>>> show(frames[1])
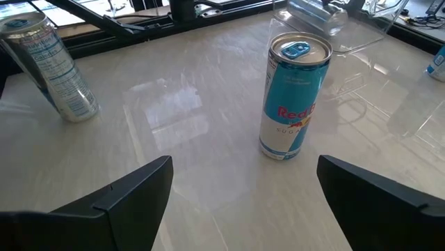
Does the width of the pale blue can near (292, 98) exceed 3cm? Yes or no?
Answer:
yes
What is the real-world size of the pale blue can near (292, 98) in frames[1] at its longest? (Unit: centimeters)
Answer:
around 14cm
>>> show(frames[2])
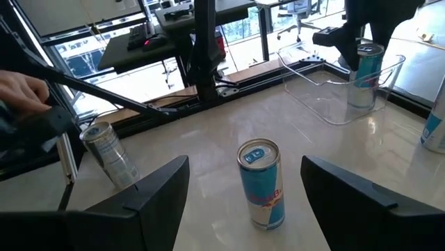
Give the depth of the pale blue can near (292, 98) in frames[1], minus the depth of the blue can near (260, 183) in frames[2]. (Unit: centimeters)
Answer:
-7cm
